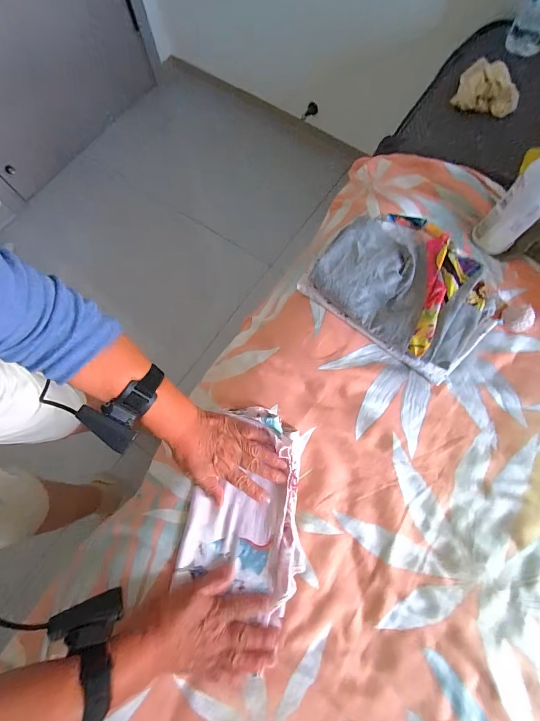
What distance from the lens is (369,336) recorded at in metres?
0.487

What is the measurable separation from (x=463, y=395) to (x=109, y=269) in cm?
132.7

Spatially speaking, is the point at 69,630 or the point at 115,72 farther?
the point at 115,72

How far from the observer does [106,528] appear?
0.452 metres

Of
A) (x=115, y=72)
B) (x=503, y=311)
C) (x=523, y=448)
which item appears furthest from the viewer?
(x=115, y=72)

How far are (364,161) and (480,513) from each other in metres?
0.613

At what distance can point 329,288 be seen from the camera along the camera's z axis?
1.533ft

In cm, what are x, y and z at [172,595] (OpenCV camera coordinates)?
(-12.1, 29.2, 39.1)

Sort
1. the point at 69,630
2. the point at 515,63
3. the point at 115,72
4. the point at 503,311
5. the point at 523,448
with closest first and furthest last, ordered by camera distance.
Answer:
the point at 69,630 < the point at 523,448 < the point at 503,311 < the point at 515,63 < the point at 115,72

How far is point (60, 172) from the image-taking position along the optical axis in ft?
3.659

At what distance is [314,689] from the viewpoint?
1.257 ft

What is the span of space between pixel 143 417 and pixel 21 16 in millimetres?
958

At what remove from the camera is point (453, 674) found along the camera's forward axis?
0.381m

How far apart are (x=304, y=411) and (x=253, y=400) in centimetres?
8.0

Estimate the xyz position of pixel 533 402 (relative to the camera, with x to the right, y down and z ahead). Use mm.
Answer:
(391, 63, 467)

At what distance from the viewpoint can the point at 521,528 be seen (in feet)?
1.379

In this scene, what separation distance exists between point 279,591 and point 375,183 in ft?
2.207

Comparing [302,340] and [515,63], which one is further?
[515,63]

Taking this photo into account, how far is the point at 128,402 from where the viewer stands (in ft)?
1.176

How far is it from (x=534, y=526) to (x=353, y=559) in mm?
246

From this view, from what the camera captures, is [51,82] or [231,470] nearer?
[231,470]

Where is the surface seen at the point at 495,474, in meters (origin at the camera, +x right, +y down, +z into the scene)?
(0.315, 0.159, 0.438)

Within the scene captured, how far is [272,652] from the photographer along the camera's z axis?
1.281 feet
